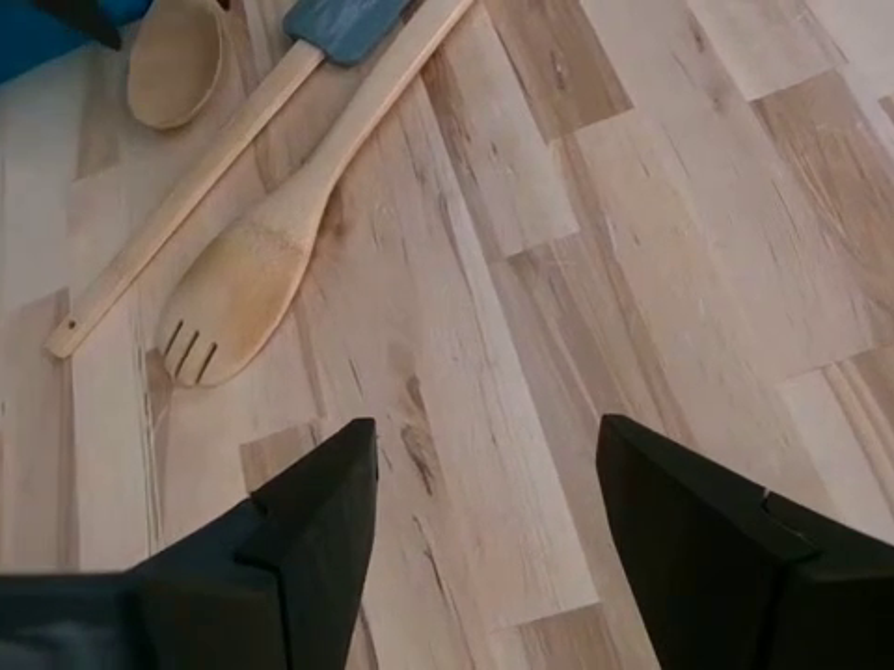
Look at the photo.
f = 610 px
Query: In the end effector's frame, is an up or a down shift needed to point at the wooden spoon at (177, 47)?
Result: up
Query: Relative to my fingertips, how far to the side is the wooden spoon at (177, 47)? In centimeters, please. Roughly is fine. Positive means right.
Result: -17
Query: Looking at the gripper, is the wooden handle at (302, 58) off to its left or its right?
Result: left
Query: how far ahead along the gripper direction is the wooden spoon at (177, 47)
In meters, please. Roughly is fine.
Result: 0.31
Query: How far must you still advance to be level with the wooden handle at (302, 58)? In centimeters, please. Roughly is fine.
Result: 27
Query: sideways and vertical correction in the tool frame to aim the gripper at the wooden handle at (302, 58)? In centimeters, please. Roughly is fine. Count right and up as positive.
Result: -9, 8
